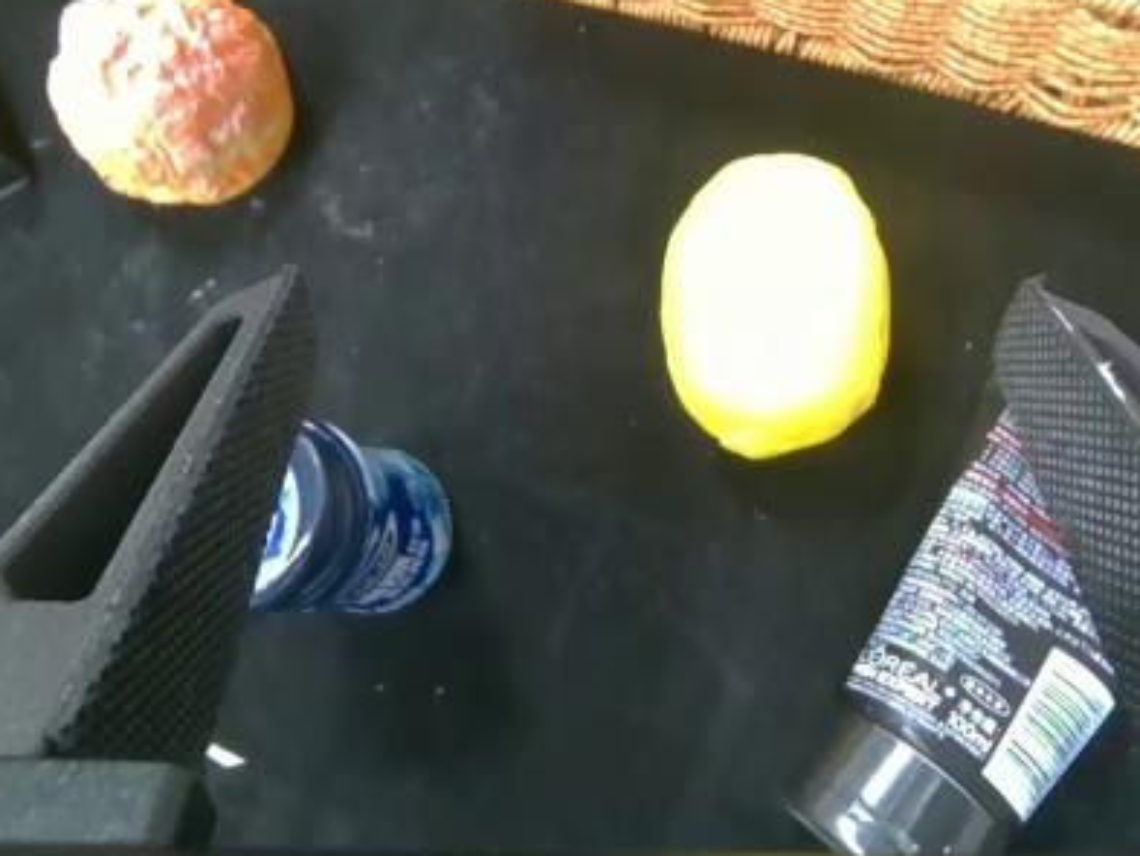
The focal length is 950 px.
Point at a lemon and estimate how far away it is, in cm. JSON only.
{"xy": [775, 262], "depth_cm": 23.2}
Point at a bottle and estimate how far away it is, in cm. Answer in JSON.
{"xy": [355, 546], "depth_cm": 22.4}
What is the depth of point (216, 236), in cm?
33.1
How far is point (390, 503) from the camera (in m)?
0.249
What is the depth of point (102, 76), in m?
0.293
